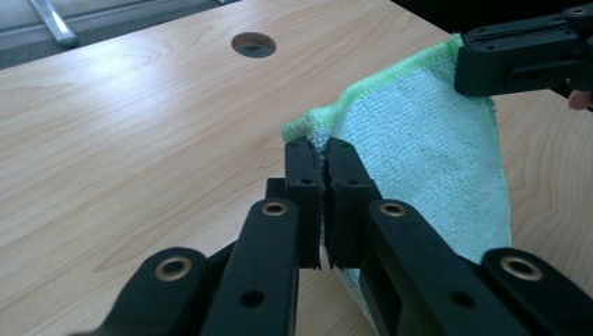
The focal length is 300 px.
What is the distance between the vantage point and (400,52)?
14.54 inches

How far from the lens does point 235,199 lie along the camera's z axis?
218mm

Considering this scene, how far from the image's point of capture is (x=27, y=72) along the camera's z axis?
0.854 ft

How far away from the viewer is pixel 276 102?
0.930 ft

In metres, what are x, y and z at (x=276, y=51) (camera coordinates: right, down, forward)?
(-0.022, -0.129, 0.333)

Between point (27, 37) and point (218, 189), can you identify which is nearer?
point (218, 189)

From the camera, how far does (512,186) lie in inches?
10.46

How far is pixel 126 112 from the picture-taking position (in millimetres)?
250

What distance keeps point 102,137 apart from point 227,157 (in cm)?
9.6

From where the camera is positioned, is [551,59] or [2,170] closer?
[551,59]

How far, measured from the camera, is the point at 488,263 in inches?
2.25

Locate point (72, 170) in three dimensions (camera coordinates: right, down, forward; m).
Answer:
(-0.158, 0.001, 0.212)

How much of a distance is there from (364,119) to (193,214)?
142 millimetres

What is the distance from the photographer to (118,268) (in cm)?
17.9

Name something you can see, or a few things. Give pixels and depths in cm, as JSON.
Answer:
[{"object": "towel", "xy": [427, 147], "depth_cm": 12.6}]

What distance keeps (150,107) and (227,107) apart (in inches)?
2.52

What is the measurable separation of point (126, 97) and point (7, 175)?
0.10 metres
